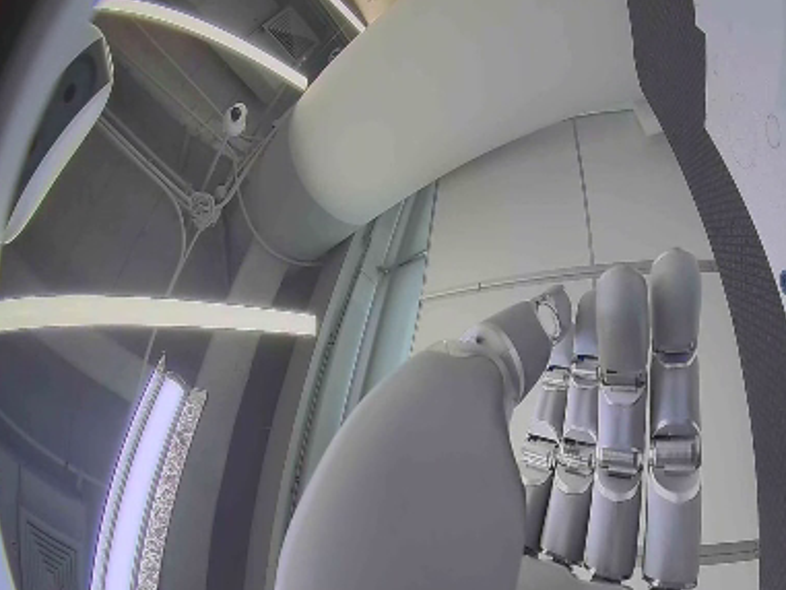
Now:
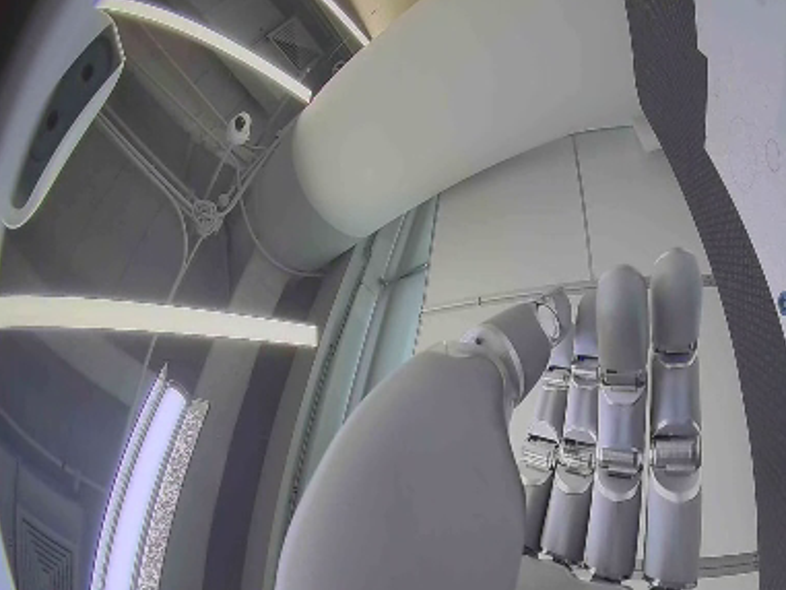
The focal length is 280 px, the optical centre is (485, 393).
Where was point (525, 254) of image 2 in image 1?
[524, 239]
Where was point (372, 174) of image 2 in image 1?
[370, 161]
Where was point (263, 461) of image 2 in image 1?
[264, 451]
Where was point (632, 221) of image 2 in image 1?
[633, 205]
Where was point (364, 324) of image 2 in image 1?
[364, 313]
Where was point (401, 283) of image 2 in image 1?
[400, 271]
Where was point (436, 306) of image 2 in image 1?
[436, 292]
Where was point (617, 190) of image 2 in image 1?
[618, 174]
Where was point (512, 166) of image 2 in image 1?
[511, 150]
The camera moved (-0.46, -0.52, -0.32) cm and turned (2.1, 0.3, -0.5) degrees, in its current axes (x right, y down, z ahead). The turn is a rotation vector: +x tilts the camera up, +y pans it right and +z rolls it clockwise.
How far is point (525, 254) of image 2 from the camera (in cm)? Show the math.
Same point in image 1: (524, 239)
Lens distortion: too large to triangulate
Depth ≈ 123.3 cm
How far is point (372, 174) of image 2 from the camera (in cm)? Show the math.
Same point in image 1: (370, 161)
Lens distortion: too large to triangulate
Depth ≈ 120.8 cm
